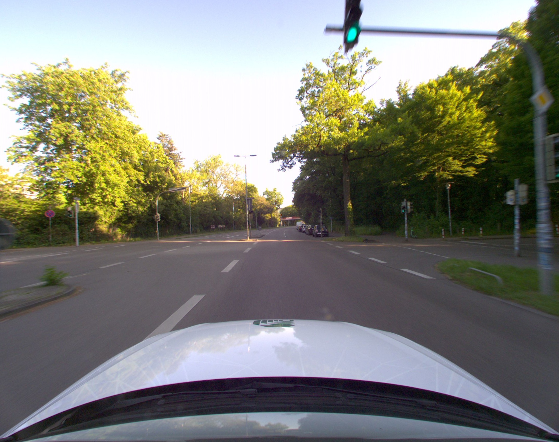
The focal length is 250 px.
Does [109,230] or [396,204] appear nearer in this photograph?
[109,230]

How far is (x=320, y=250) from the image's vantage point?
46.9 ft

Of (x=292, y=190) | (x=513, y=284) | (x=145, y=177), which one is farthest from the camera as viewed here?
(x=292, y=190)

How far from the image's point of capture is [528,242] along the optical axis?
15955 mm

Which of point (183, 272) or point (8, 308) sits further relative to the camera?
point (183, 272)

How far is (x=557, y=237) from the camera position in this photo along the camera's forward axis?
18.2 m

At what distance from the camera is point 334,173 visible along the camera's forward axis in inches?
1491

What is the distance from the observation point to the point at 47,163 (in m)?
21.2

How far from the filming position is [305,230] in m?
43.8

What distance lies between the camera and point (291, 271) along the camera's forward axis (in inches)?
325

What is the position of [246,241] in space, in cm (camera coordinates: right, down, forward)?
(-324, 188, 2357)

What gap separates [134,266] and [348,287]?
8113 millimetres

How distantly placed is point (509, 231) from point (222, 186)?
5449 cm

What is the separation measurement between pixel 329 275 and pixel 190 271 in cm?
469

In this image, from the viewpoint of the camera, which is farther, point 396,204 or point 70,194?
point 396,204

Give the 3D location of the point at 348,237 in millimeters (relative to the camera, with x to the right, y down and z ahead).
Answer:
(6232, 1492, 23069)

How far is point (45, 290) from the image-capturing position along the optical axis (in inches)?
220

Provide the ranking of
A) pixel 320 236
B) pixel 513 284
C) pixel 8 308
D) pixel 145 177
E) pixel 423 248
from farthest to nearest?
pixel 145 177 → pixel 320 236 → pixel 423 248 → pixel 513 284 → pixel 8 308

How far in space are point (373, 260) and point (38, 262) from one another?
15037 mm

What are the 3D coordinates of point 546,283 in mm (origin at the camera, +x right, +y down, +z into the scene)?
(5573, 1289, 5447)

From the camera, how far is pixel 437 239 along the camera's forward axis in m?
20.0

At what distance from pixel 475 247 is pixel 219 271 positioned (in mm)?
14223

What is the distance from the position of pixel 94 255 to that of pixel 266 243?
11.3 m
